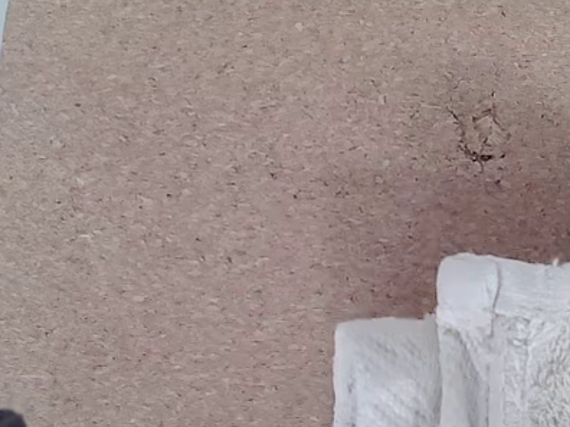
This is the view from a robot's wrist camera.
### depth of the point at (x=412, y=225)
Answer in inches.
7.1 in.

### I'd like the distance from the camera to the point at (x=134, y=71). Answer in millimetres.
182 mm.

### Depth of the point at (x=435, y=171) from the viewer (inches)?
7.1 in.

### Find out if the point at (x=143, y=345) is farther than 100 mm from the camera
Yes.

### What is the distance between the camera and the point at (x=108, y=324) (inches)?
7.2 in.

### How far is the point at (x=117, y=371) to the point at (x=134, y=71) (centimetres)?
7.1 cm.

